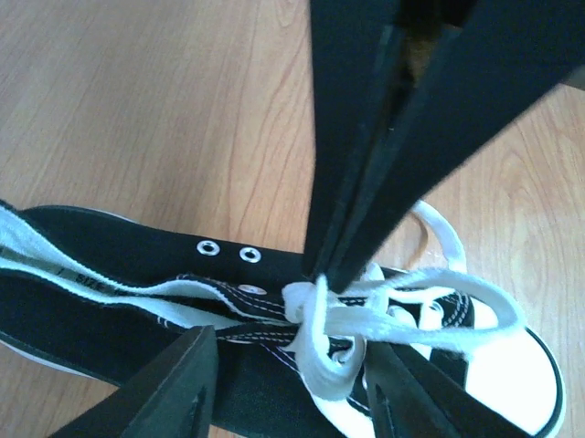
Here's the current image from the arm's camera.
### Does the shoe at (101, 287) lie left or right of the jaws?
left

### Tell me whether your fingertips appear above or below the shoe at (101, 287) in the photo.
below

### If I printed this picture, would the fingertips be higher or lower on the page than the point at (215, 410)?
higher

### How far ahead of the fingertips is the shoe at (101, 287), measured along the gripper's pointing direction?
3 centimetres

